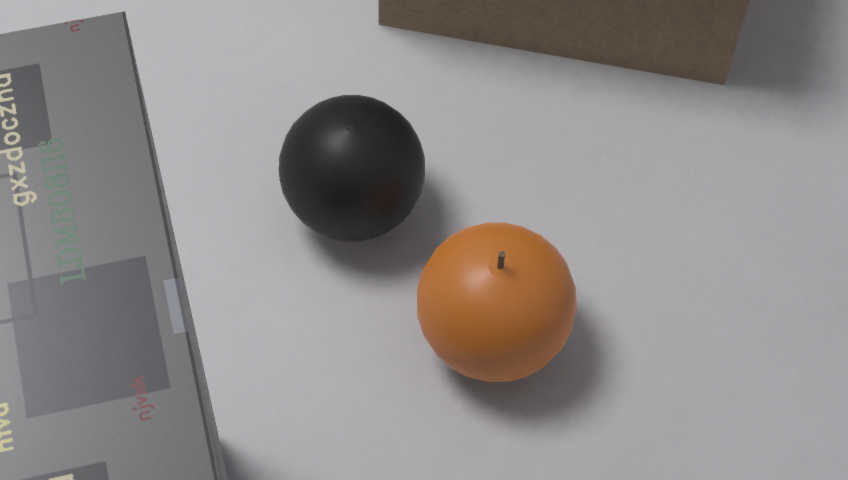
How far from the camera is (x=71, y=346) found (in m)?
0.398

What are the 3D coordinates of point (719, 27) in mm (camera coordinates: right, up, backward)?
(124, 89, -737)

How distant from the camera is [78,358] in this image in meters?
0.396

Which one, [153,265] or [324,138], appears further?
[324,138]

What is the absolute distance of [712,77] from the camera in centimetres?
76.8

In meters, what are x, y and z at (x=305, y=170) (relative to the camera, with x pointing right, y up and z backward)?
(-0.047, 0.027, -0.690)

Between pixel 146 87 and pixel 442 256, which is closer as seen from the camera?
pixel 442 256

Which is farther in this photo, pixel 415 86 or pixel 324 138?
pixel 415 86

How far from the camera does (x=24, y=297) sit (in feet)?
1.325

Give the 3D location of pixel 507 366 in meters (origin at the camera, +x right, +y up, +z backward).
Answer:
(0.032, -0.048, -0.666)

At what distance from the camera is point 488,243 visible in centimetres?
66.7

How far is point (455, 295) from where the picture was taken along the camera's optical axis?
661 millimetres

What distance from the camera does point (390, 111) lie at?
0.702 meters

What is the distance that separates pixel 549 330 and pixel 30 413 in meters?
0.306

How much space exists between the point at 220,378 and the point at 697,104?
241 mm

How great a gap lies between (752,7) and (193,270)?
0.280 metres

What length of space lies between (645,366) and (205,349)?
0.581ft

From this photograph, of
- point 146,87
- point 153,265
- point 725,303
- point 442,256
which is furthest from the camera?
point 146,87

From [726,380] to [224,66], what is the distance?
0.258 meters

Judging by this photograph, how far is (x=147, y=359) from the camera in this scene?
39.7 centimetres

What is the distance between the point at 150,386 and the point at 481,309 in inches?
10.87

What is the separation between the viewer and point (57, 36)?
44.0 centimetres

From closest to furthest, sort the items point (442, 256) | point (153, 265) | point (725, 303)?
point (153, 265)
point (442, 256)
point (725, 303)
